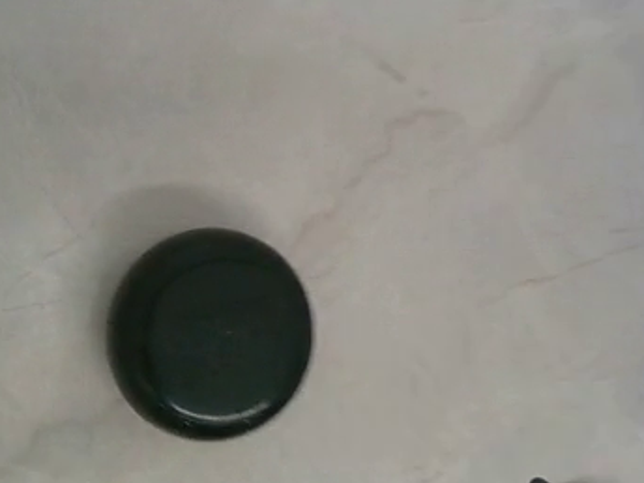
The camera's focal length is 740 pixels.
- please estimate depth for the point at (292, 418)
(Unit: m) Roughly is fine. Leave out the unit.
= 0.19
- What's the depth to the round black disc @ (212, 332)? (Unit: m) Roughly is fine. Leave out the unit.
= 0.16
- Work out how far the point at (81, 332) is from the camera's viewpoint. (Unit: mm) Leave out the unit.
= 170
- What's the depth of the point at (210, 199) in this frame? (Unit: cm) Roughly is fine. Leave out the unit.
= 19
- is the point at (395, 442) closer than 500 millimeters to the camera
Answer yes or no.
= Yes
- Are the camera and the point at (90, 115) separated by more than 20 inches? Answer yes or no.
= No
